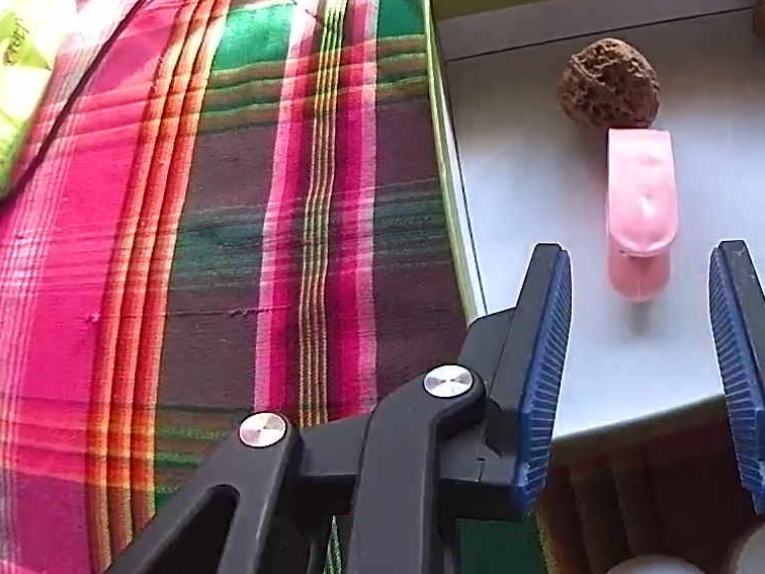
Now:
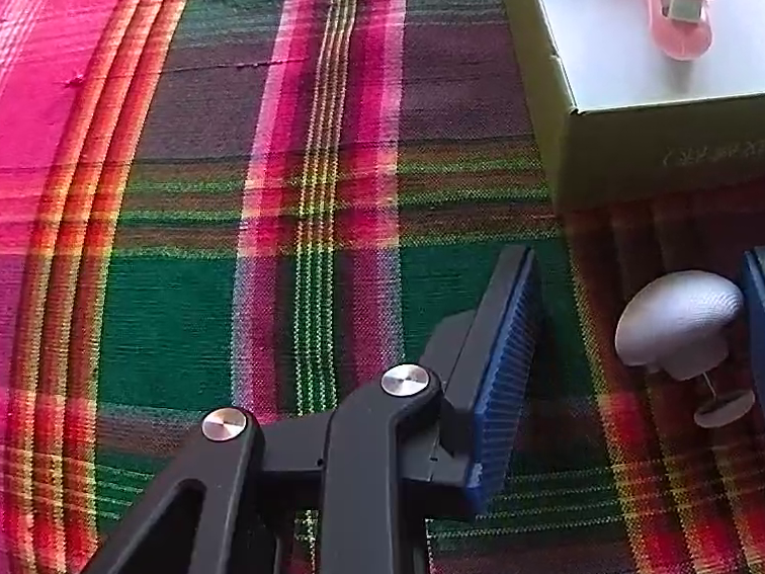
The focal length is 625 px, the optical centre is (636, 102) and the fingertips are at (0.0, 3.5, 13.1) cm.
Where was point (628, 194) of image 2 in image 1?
[584, 456]
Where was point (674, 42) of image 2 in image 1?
[629, 283]
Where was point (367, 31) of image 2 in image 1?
[340, 277]
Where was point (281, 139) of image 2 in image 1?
[277, 392]
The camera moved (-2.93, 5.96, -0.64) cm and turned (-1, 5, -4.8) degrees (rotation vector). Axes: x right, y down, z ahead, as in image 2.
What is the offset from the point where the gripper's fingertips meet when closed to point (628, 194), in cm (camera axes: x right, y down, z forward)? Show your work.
Match in image 1: (584, 456)
Lens distortion: too large to triangulate
Depth ≈ 13.8 cm
Right of the camera = (x - centre x) * depth / focal length = (628 - 636) * 13.8 / 625 = -0.2 cm
Down from the camera = (y - centre y) * depth / focal length = (194 - 102) * 13.8 / 625 = 2.0 cm
Offset = (right, down, depth) - fingertips = (-0.2, 2.0, 13.8) - (0.0, 3.5, 13.1) = (-0.2, -1.5, 0.7) cm
Between the fingers? maybe
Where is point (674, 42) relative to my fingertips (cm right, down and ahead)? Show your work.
Match in image 1: (629, 283)
Lens distortion: small
Without the rotation = (629, 283) rotated by (1, -5, 4.8) degrees = (560, 269)
Disparity in y = 269 - 42 = 227 px
Pixels from centre = 269 - 102 = 167 px
Depth = (focal length * move down - pixels from centre * move ahead) / disparity = (625 * 5.96 - 167 * (-0.64)) / 227 = (3725 - (-106.88)) / 227 = 3831.88 / 227 = 16.9 cm
Right of the camera = (x - centre x) * depth / focal length = (674 - 636) * 16.9 / 625 = 1.0 cm
Down from the camera = (y - centre y) * depth / focal length = (42 - 102) * 16.9 / 625 = -1.6 cm
Offset = (right, down, depth) - fingertips = (1.0, -1.6, 16.9) - (0.0, 3.5, 13.1) = (1.0, -5.1, 3.8) cm
Between the fingers? no
